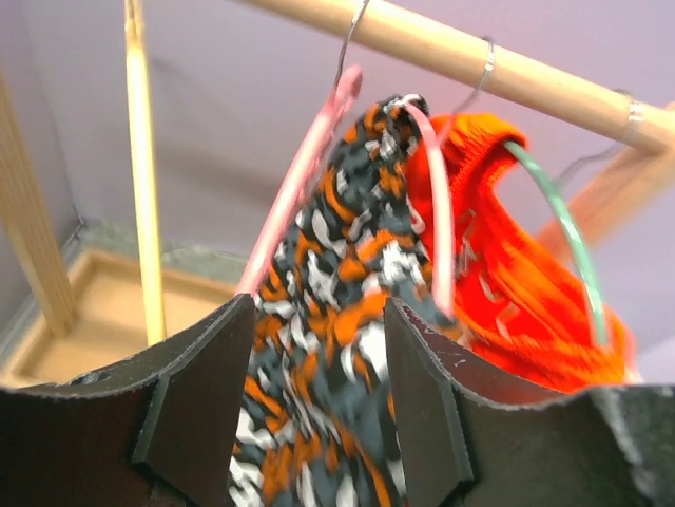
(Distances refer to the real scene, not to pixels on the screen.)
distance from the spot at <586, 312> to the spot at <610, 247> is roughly 48 centimetres
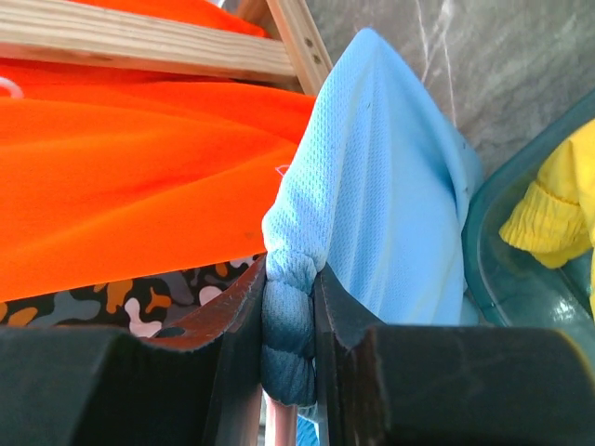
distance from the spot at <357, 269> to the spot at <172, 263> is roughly 13 centimetres
